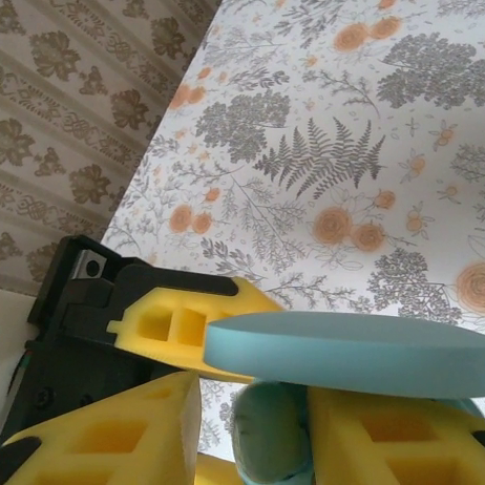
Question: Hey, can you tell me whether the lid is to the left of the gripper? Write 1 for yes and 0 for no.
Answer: 0

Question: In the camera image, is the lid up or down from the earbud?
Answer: up

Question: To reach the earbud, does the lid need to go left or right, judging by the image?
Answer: left

